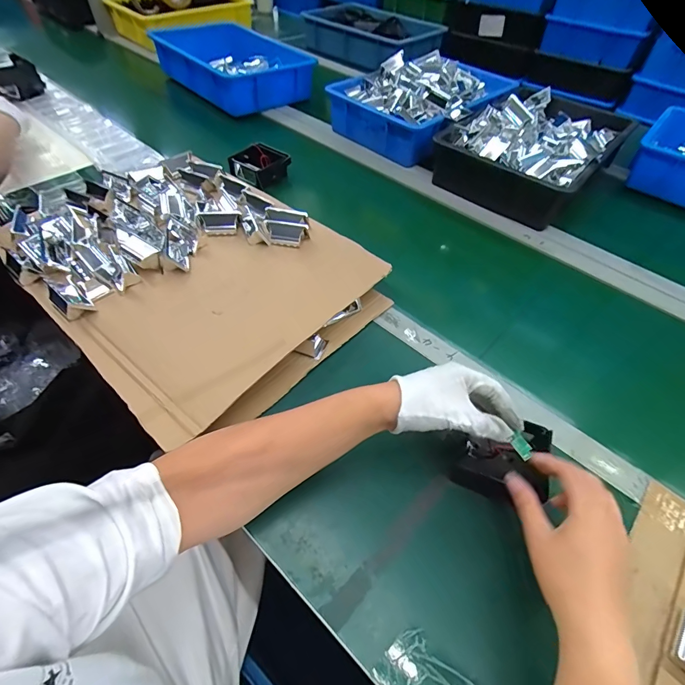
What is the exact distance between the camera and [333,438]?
373 mm

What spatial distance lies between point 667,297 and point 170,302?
2.541 feet

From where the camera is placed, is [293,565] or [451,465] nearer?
[293,565]

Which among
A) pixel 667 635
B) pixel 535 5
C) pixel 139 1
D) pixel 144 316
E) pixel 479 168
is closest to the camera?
pixel 667 635

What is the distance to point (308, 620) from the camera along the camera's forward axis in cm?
80.3

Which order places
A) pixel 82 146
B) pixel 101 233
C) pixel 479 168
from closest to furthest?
pixel 101 233 < pixel 479 168 < pixel 82 146

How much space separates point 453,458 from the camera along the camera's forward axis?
1.405 feet

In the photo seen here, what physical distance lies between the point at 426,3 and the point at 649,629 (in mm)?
1690

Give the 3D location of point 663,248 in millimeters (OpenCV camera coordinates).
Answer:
(728, -213, 888)

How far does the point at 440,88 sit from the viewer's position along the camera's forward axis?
0.896 m

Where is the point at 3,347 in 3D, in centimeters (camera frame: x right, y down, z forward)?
(-63.9, 1.0, 73.9)

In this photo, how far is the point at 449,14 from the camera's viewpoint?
1.282 meters

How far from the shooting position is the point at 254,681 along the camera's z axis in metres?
0.758

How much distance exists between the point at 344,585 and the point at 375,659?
57mm

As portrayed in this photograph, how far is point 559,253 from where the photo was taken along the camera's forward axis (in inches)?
26.81

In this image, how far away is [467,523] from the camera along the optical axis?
38.9 centimetres

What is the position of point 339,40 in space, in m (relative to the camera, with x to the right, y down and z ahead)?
(-0.009, -0.977, 1.267)

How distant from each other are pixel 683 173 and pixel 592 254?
0.954ft

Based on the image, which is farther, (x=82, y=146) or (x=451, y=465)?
(x=82, y=146)

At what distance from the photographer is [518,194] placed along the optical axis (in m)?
0.706

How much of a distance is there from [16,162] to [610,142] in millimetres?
1178

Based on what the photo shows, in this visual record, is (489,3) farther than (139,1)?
No

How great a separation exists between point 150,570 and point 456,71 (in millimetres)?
1071
